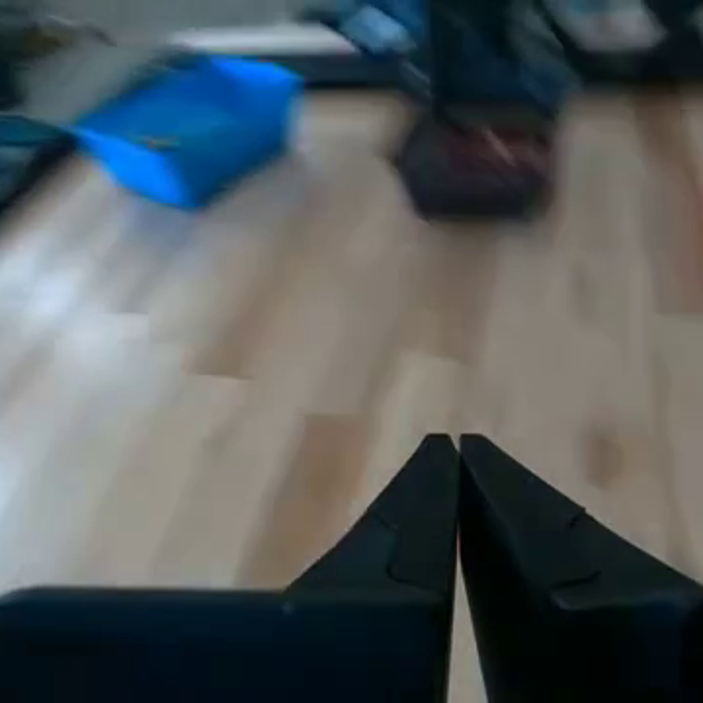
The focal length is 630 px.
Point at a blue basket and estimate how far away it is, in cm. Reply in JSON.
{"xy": [196, 110], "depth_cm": 57.3}
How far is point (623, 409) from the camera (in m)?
0.32
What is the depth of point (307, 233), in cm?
45.7
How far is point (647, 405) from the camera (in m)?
0.32
